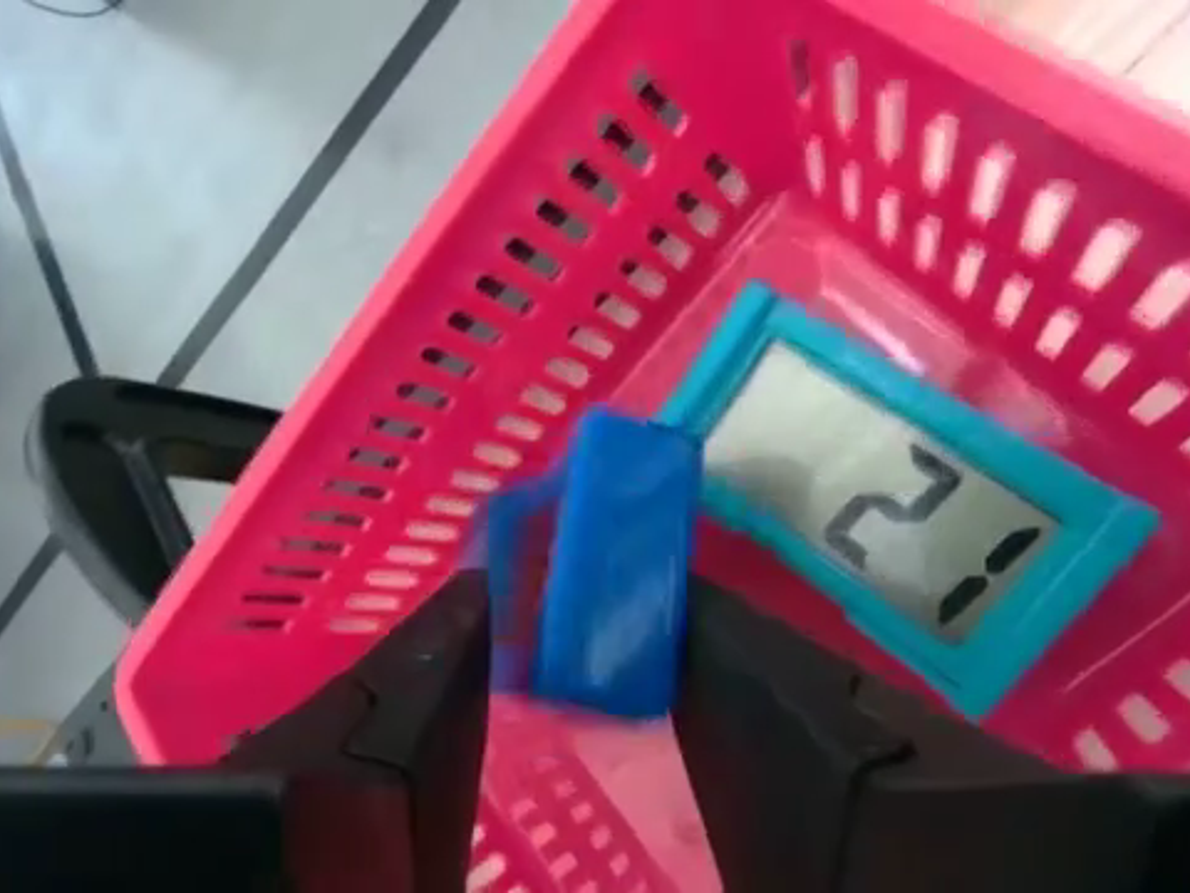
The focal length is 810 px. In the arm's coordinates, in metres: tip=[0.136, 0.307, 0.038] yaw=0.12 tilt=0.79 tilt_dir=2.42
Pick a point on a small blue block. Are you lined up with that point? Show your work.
Small blue block: at (611, 569)
Spot straight below the gripper: (568, 597)
Error right in the picture: about 0.013 m
Error up in the picture: about 0.002 m
Picture right, in the arm's axes = (cos(yaw), sin(yaw)) = (cos(0.12), sin(0.12)) = (0.993, 0.120)
Picture up, in the arm's axes = (-sin(yaw), cos(yaw)) = (-0.120, 0.993)
Move = error right * picture right + error up * picture up = 0.013 * (0.993, 0.120) + 0.002 * (-0.120, 0.993) = (0.013, 0.004) m
Target = tip + move = (0.136, 0.307) + (0.013, 0.004) = (0.149, 0.311) m
Length of the move = sqrt(0.013^2 + 0.004^2) = 0.014 m
Lined up (within 0.02 m)? 0.014 < 0.02, so yes
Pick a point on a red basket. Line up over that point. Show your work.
Red basket: at (437, 472)
Spot straight below the gripper: (568, 597)
Error right in the picture: about -0.028 m
Error up in the picture: about 0.021 m
Picture right, in the arm's axes = (cos(yaw), sin(yaw)) = (cos(0.12), sin(0.12)) = (0.993, 0.120)
Picture up, in the arm's axes = (-sin(yaw), cos(yaw)) = (-0.120, 0.993)
Move = error right * picture right + error up * picture up = -0.028 * (0.993, 0.120) + 0.021 * (-0.120, 0.993) = (-0.030, 0.017) m
Target = tip + move = (0.136, 0.307) + (-0.030, 0.017) = (0.106, 0.324) m
Length of the move = sqrt((-0.030)^2 + 0.017^2) = 0.034 m
Already lined up (within 0.02 m)? 0.034 >= 0.02, so no
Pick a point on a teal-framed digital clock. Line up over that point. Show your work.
Teal-framed digital clock: at (913, 497)
Spot straight below the gripper: (568, 597)
Error right in the picture: about 0.040 m
Error up in the picture: about 0.014 m
Picture right, in the arm's axes = (cos(yaw), sin(yaw)) = (cos(0.12), sin(0.12)) = (0.993, 0.120)
Picture up, in the arm's axes = (-sin(yaw), cos(yaw)) = (-0.120, 0.993)
Move = error right * picture right + error up * picture up = 0.040 * (0.993, 0.120) + 0.014 * (-0.120, 0.993) = (0.038, 0.019) m
Target = tip + move = (0.136, 0.307) + (0.038, 0.019) = (0.174, 0.326) m
Length of the move = sqrt(0.038^2 + 0.019^2) = 0.042 m
Already lined up (within 0.02 m)? 0.042 >= 0.02, so no
